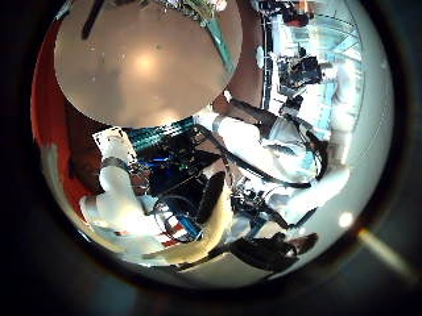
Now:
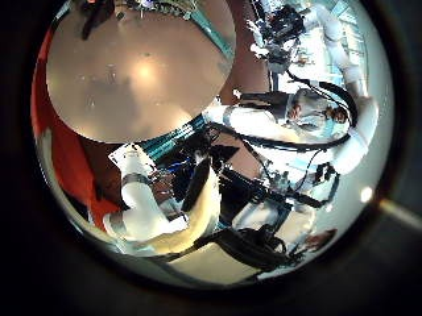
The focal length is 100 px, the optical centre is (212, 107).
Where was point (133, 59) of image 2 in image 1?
[145, 48]
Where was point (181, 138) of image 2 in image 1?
[167, 136]
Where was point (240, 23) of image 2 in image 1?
[248, 42]
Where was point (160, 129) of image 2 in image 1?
[149, 121]
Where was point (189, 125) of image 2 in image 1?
[178, 125]
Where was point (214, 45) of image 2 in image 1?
[219, 56]
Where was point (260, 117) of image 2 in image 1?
[246, 131]
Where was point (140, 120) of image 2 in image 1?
[135, 107]
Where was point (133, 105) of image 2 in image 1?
[132, 91]
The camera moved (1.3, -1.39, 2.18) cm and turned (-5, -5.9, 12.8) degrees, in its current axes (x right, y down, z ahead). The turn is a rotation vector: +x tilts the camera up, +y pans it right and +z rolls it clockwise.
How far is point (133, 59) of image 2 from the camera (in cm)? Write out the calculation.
Same point in image 1: (145, 48)
Lens distortion: too large to triangulate
Depth ≈ 22.6 cm
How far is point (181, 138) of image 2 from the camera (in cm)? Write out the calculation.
Same point in image 1: (167, 136)
Lens distortion: small
With the camera's turn undone = (167, 136) rotated by (5, 5.9, -12.8) degrees = (186, 133)
Shift in x = 186 - 181 = 5 px, too small to triangulate
Depth ≈ 44.3 cm
